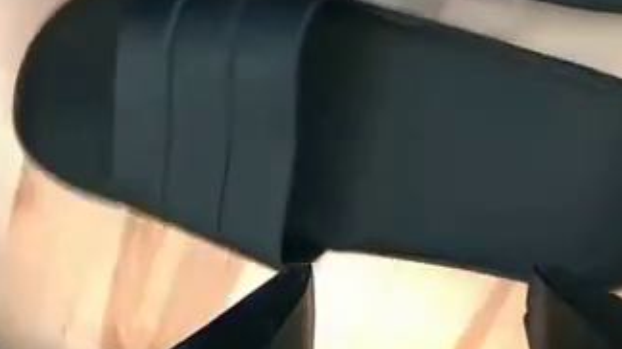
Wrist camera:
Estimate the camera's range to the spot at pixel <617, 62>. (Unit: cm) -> 21.7 cm
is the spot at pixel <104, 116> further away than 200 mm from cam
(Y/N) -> Y
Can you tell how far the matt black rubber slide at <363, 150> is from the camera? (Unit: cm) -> 22.3 cm
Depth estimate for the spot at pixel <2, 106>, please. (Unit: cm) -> 29.5 cm
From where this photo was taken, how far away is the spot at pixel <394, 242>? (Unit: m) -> 0.232 m
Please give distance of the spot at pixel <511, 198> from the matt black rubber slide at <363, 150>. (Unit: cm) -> 5.5 cm
